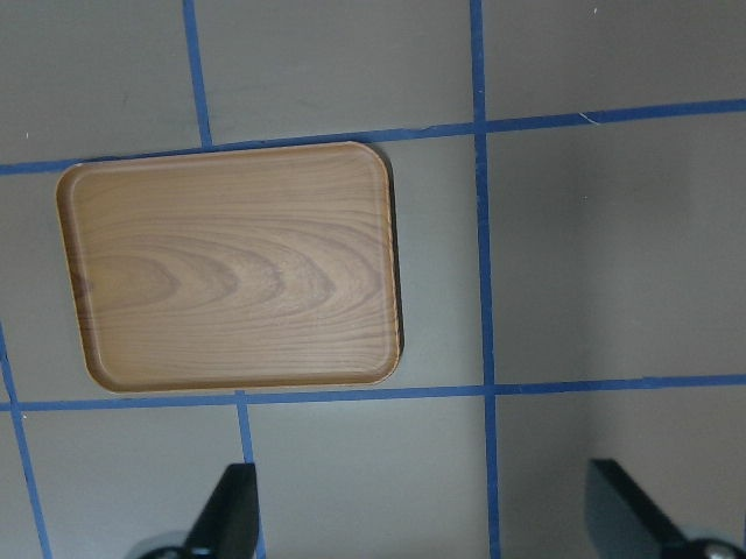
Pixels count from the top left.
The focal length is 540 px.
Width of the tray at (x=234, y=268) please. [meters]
The span of the tray at (x=234, y=268) from edge to edge is 0.315 meters.
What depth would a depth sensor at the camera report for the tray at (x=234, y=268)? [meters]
Looking through the camera, the tray at (x=234, y=268) is about 0.510 meters away.
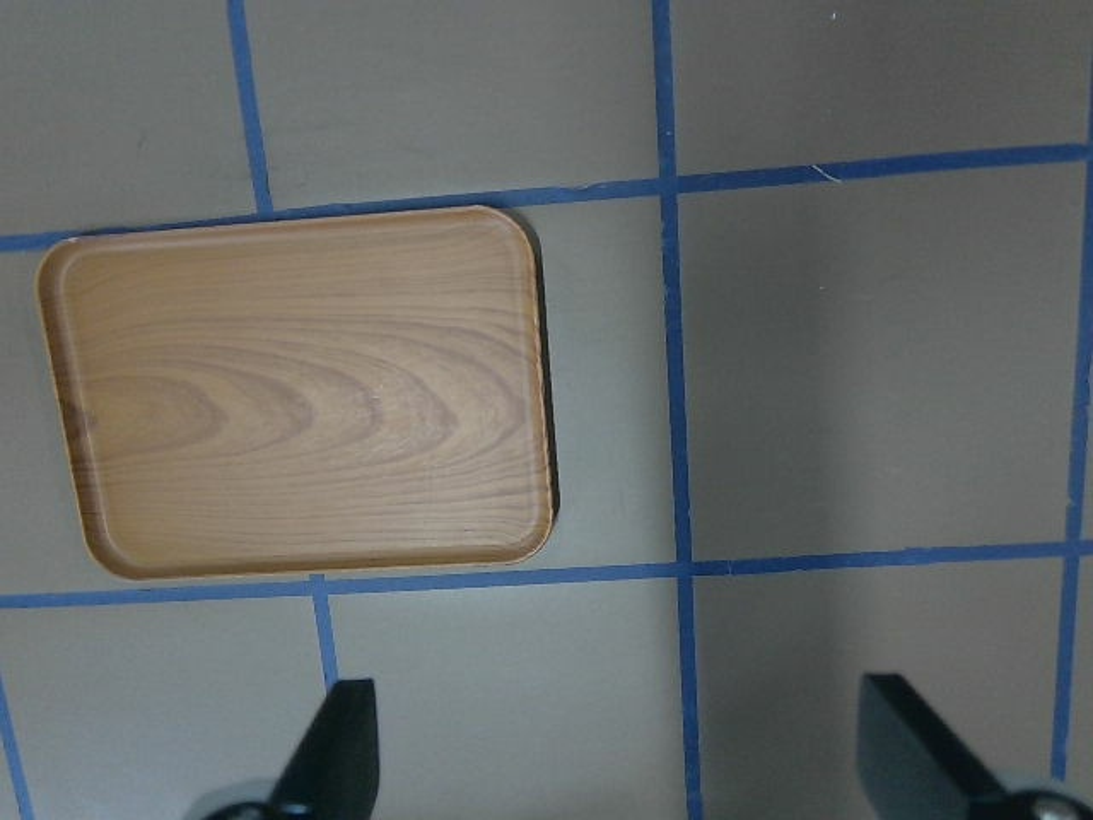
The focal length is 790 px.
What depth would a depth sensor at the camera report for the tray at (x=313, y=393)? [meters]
Looking through the camera, the tray at (x=313, y=393) is about 0.505 meters away.
